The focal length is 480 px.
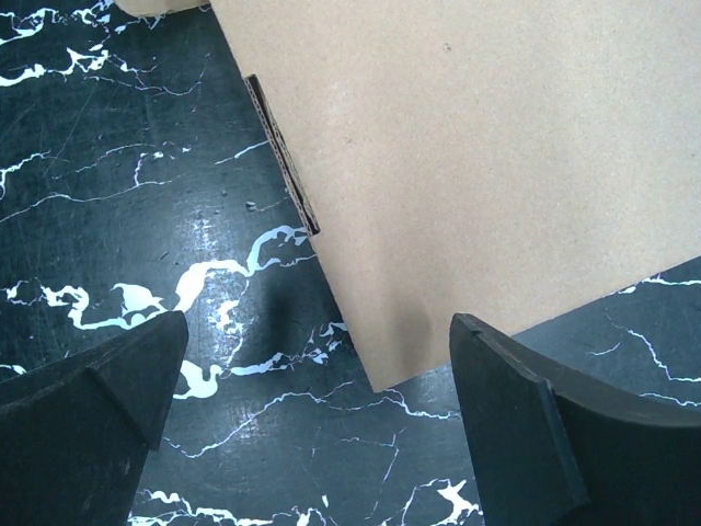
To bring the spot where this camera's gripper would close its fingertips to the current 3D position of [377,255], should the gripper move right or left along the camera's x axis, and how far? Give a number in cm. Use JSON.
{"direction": "right", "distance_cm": 2.1}

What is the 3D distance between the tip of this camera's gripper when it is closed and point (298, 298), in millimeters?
81

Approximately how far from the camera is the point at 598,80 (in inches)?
6.62

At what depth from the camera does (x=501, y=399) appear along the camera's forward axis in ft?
0.345

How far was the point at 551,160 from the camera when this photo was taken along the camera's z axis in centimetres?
16.8

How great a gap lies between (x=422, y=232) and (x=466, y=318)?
4.0 cm

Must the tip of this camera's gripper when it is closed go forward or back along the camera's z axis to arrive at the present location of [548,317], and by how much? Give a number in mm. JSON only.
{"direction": "forward", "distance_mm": 20}

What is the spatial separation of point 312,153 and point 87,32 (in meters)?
0.145

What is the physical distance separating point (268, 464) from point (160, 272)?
107 millimetres

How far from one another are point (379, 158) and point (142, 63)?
137 millimetres

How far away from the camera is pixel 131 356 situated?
0.357 feet

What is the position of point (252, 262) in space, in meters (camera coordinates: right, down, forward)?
(-0.047, 0.000, 0.227)

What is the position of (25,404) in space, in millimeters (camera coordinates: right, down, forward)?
(-53, 23, 75)

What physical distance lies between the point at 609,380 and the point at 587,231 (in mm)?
106

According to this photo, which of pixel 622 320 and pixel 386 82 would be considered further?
pixel 622 320

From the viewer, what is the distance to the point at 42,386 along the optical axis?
0.084 m

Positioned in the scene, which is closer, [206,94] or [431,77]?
[431,77]

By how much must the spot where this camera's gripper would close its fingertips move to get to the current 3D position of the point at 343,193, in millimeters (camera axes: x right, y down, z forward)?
(9, -43, 17)

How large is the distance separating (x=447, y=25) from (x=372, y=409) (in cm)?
16.9

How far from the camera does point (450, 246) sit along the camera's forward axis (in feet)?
0.549

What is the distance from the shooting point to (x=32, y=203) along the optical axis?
0.730 ft

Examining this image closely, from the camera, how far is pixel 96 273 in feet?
0.737

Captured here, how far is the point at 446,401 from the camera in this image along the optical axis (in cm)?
23.2

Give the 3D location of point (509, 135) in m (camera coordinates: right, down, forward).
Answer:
(0.056, -0.044, 0.167)
